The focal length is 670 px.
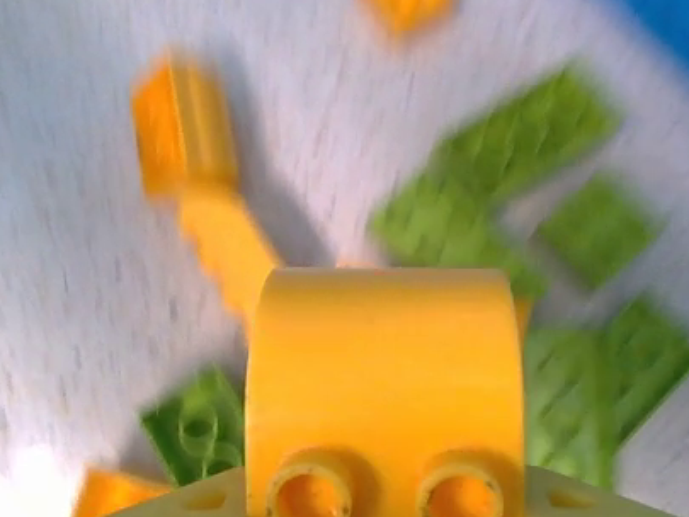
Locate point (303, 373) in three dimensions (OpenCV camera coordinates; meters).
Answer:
(-0.004, 0.013, 0.075)

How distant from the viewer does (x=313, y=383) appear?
7.4 centimetres

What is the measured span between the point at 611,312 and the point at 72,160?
221 mm

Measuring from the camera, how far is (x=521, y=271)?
0.232 m

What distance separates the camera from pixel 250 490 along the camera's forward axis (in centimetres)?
7.4

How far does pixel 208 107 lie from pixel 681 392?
0.201 metres

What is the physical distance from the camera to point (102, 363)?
0.833ft

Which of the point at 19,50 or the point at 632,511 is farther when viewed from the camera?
the point at 19,50

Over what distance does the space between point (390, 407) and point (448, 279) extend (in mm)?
20

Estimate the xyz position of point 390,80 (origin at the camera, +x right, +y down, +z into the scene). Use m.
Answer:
(0.019, -0.073, 0.274)

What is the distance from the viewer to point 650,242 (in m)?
0.232

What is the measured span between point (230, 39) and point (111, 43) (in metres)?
0.051

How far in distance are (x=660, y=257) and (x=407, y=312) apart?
0.203 meters

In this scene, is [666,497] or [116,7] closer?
[666,497]

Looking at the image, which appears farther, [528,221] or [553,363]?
[528,221]

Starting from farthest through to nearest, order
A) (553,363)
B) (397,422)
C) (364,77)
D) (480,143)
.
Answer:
(364,77) > (480,143) > (553,363) > (397,422)

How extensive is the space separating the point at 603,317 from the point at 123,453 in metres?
0.183

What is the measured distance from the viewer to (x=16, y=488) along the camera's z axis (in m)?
0.245

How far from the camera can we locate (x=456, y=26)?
0.912 feet

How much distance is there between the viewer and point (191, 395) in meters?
0.229

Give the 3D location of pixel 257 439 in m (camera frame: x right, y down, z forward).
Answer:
(-0.010, 0.020, 0.074)

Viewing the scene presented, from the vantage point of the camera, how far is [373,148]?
26.7cm

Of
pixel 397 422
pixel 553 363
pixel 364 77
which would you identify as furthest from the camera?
pixel 364 77
